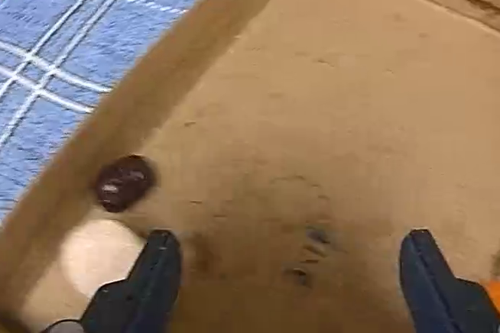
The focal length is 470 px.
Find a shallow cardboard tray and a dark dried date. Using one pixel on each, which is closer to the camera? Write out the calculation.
Shallow cardboard tray: at (371, 91), depth ≈ 23.8 cm
Dark dried date: at (124, 182), depth ≈ 17.3 cm
Compare the depths: 17.3 < 23.8
Closer to the camera: dark dried date
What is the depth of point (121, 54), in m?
0.238
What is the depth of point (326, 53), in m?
0.253
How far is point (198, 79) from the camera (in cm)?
22.9
